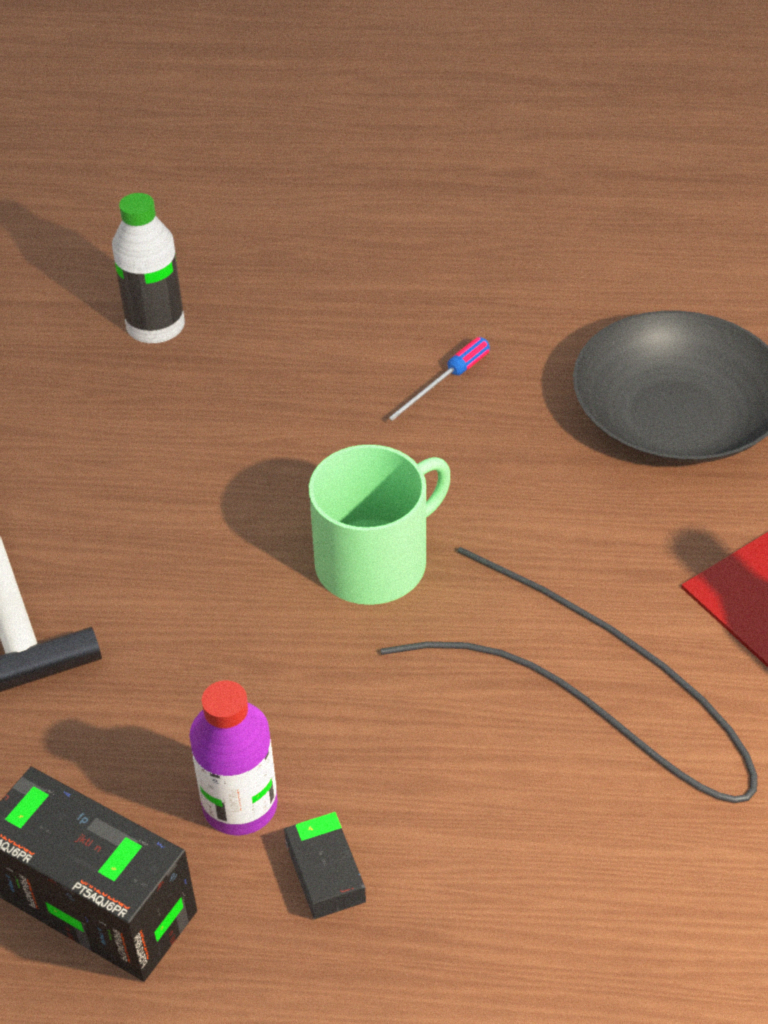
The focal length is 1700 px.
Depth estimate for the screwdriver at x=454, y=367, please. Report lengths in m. 1.51
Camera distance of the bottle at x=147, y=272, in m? 1.50
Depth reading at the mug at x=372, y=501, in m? 1.38
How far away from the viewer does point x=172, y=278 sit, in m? 1.52
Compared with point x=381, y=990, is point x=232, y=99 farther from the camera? yes
